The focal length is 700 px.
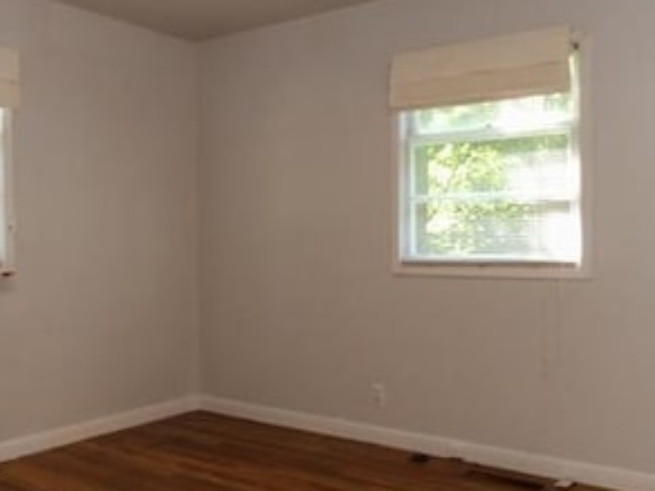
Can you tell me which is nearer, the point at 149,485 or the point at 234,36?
the point at 149,485

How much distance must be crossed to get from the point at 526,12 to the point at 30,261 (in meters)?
3.02

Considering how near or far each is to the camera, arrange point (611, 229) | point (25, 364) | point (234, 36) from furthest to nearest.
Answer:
point (234, 36) → point (25, 364) → point (611, 229)

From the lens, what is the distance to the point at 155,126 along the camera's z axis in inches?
185

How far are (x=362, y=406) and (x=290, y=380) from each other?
22.3 inches

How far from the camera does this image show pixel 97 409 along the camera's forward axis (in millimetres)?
4369

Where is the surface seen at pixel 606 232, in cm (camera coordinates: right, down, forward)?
(135, -7, 332)

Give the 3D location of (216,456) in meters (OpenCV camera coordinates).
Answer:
(-0.61, 1.17, 3.90)

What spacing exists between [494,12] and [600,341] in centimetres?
178

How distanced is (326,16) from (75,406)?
2.82 m

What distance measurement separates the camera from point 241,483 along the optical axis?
3471mm

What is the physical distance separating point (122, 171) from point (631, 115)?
3015 mm

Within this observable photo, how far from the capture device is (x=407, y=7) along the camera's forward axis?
3.97m

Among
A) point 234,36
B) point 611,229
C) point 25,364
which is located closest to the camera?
point 611,229

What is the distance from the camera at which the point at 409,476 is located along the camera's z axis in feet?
11.6

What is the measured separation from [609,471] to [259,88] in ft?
10.1

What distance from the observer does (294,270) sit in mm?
4460

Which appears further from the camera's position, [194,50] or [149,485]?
[194,50]

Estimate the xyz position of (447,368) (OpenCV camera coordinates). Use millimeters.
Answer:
(667, 679, 3828)

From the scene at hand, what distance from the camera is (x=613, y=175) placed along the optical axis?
3305 mm

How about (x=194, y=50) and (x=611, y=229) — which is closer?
(x=611, y=229)

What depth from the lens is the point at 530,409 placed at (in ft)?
11.6

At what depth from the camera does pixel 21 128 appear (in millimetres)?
3934
